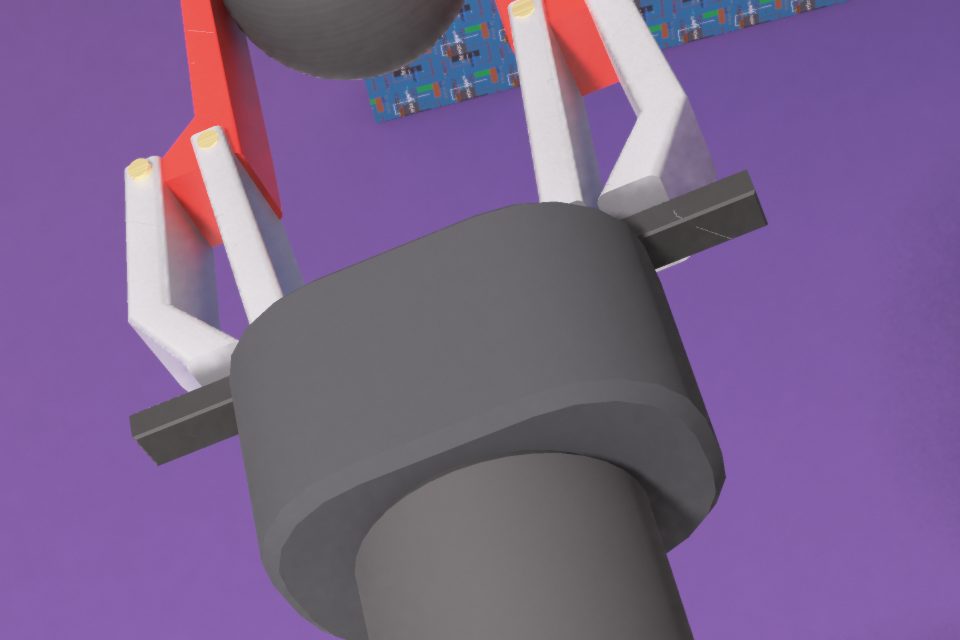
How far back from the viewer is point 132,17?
7.291 feet

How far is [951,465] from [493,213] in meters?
1.390

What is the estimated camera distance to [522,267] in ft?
1.145

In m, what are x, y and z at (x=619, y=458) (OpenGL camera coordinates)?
(0.023, -0.023, -0.347)

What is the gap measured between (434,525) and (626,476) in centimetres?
3.4

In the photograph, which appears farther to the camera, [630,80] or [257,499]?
[630,80]

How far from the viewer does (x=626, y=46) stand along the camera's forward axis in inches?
15.38

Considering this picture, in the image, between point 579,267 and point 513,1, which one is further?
point 513,1

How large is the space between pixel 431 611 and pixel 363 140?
1.737 meters

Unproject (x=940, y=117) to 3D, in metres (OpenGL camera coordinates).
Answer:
(0.425, 0.187, -1.945)

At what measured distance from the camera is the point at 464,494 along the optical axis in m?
0.332

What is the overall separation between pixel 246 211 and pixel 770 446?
53.76 inches

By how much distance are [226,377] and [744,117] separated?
1.635 meters

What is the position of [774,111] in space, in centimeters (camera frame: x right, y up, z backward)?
(27.7, 19.6, -198.3)

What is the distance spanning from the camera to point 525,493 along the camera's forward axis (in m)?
0.331

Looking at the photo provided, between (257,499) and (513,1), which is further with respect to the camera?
(513,1)

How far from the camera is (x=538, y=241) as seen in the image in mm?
352

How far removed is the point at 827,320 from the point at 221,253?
56.8cm

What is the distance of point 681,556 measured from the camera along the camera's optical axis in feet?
5.482

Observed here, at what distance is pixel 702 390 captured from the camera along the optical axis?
1.777 m

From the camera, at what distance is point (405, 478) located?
33.9 cm
